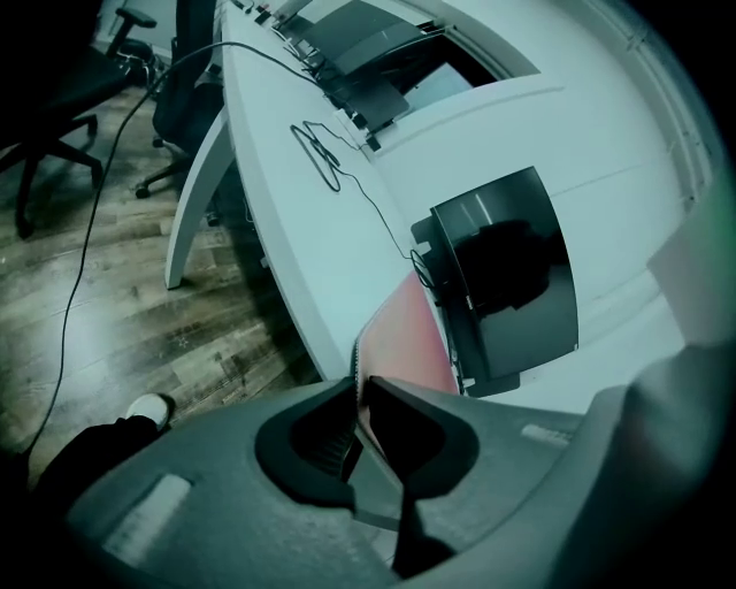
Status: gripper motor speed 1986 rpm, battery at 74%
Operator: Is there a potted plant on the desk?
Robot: No, there isn't
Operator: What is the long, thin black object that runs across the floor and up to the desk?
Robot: A cable
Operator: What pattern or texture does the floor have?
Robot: The floor has a wood-grain plank pattern.
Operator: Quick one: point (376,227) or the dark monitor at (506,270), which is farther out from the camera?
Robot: The dark monitor at (506,270).
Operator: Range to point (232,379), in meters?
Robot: Around 0.593 meters.
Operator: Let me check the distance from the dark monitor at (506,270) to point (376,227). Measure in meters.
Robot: Around 0.432 meters.
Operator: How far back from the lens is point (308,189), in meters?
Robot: Around 0.138 meters.
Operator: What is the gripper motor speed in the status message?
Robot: 1986 rpm
